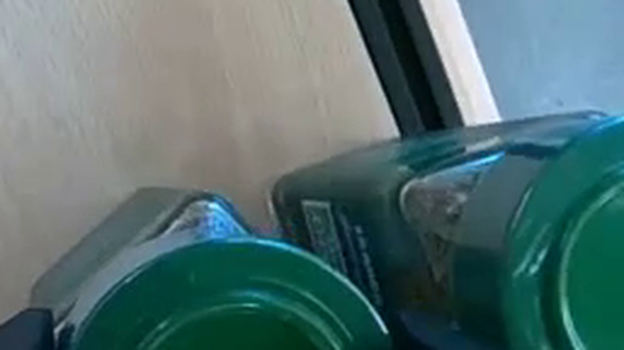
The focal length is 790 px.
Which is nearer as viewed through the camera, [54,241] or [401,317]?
[401,317]

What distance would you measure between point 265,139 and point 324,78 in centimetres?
2.1

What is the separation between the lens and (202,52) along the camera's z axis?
0.194 m

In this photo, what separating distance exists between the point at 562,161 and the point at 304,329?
0.128 ft

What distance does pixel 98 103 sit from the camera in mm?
186

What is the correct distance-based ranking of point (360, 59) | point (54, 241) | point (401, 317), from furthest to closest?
1. point (360, 59)
2. point (54, 241)
3. point (401, 317)

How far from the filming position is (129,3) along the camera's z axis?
7.40 inches

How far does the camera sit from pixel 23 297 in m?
0.178

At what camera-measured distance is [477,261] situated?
10.8 centimetres

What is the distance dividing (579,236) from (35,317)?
69 millimetres

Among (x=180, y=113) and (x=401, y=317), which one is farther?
(x=180, y=113)

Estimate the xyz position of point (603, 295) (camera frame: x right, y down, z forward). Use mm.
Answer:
(35, 15, 105)

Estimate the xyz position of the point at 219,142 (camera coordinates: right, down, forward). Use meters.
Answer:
(-0.023, -0.008, 0.196)

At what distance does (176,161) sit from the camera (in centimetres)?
19.2

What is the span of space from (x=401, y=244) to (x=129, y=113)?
0.087m

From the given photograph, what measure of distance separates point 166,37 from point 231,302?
117 mm

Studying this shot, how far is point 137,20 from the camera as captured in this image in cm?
18.9

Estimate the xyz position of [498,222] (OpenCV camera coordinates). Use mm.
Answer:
(23, 6, 106)

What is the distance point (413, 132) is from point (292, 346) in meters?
0.153

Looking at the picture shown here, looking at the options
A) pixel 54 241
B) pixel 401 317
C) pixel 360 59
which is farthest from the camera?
pixel 360 59

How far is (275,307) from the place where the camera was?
89 millimetres

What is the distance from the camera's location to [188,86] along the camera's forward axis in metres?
0.193

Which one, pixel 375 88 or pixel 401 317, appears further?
pixel 375 88
